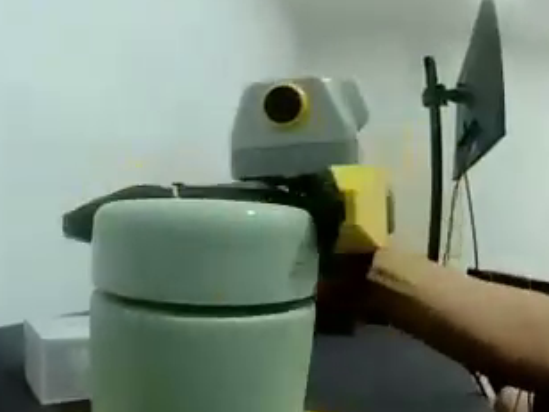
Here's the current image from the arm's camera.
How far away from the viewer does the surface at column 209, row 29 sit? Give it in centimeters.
115.5 cm
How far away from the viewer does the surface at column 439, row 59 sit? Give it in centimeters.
229.4 cm
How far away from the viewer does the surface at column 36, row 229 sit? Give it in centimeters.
53.0 cm
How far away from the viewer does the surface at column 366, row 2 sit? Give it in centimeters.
211.5 cm
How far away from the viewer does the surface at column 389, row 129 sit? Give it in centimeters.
239.2 cm
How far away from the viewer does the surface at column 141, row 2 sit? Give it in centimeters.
80.1 cm
